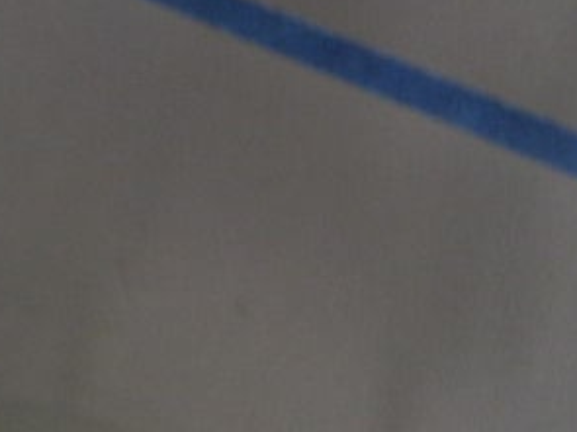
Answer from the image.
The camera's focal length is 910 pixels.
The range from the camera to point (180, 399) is 23.8 cm.
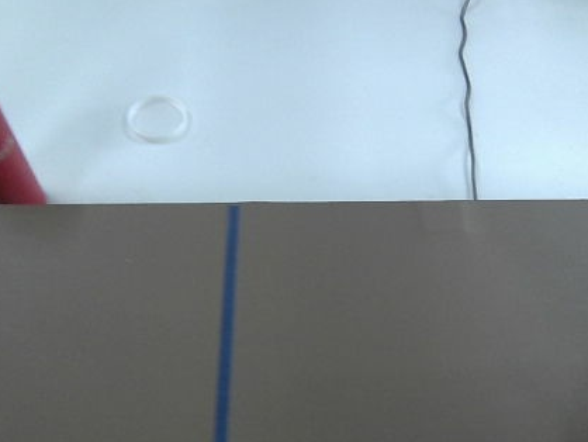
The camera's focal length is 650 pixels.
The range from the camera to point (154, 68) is 82.6 cm.
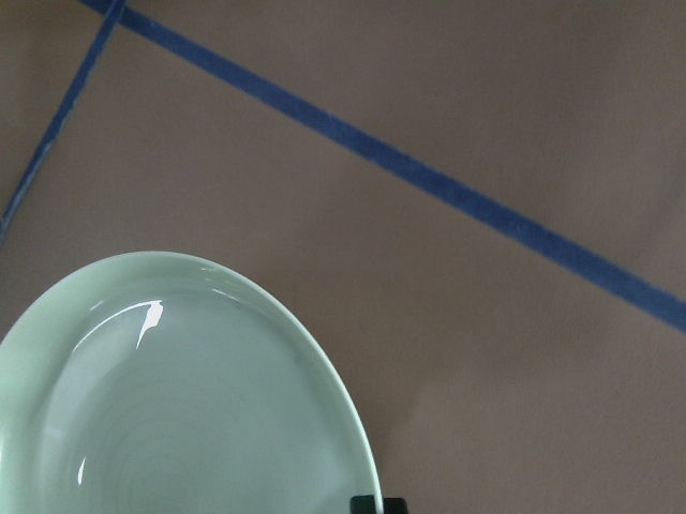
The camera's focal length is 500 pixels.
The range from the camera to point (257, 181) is 22.7 cm.
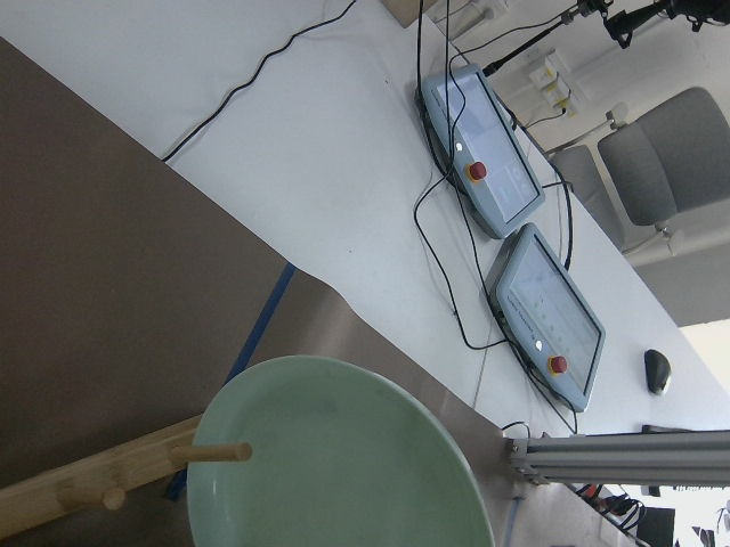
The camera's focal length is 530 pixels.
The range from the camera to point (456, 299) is 83.6 cm.
